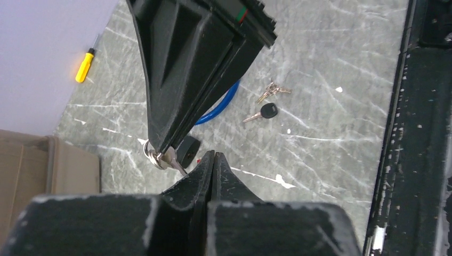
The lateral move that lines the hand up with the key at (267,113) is 7.8 cm right.
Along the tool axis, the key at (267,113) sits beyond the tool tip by 19.5 cm.
